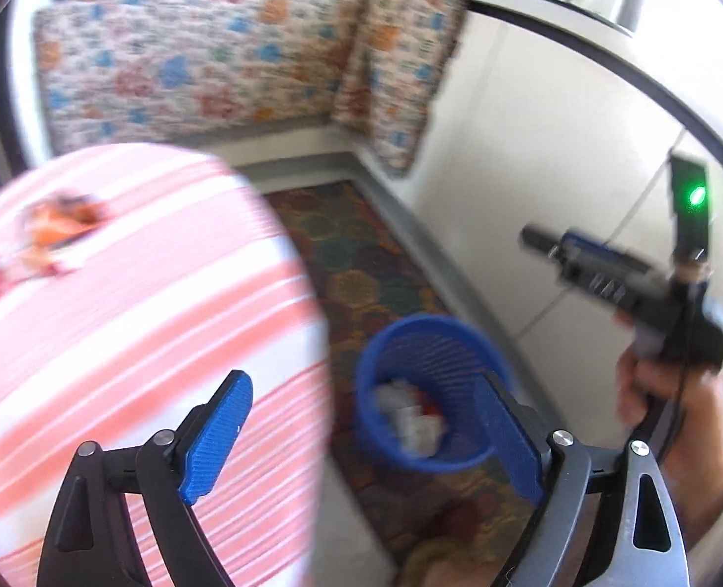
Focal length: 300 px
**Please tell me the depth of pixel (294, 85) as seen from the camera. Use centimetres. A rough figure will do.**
Approx. 74 cm

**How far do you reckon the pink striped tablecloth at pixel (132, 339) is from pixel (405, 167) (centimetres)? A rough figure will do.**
Approx. 83 cm

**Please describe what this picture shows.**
A gripper with two fingers is held above a patterned floor beside a table with a striped cover, while a hand on the right holds a dark device with a lit green light.

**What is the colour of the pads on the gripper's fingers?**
Blue

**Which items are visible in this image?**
A covered table, a basket with some items inside, a floral fabric, a gripper, and a hand holding a dark device are visible.

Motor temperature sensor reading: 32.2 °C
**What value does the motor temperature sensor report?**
32.2 °C

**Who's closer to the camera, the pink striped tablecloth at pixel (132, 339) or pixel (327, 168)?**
The pink striped tablecloth at pixel (132, 339)

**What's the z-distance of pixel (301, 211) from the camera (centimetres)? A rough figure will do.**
Approx. 95 cm

